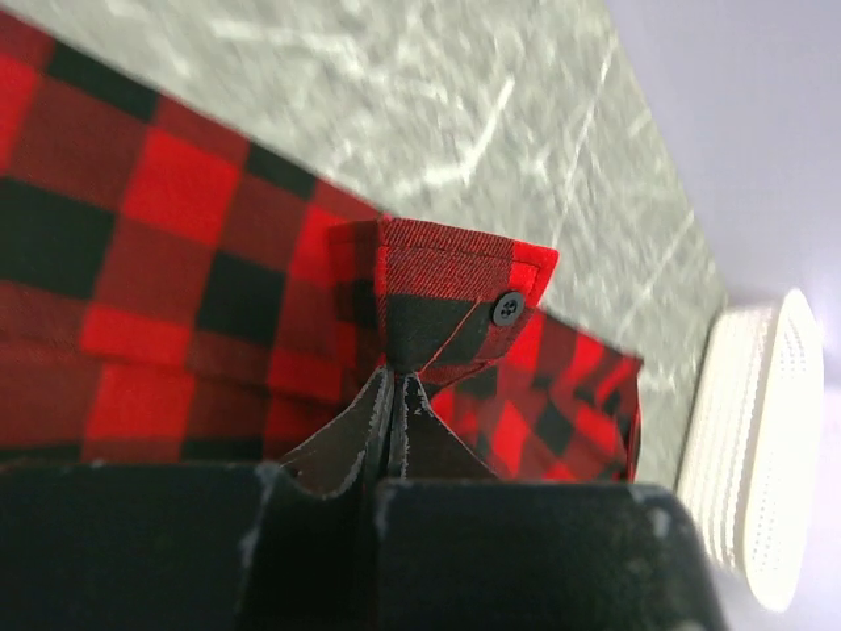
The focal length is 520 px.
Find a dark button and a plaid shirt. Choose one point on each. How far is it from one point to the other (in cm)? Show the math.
Dark button: pixel (509, 305), depth ≈ 14.6 cm
Plaid shirt: pixel (203, 299), depth ≈ 23.0 cm
Gap in the image plane ≈ 12.3 cm
Depth gap = 23.0 − 14.6 = 8.4 cm
Distance = √(gap in the image plane² + depth gap²) = √(12.3² + 8.4²) = 14.9 cm
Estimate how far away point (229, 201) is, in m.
0.237
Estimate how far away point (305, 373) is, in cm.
26.1
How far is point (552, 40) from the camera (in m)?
0.420
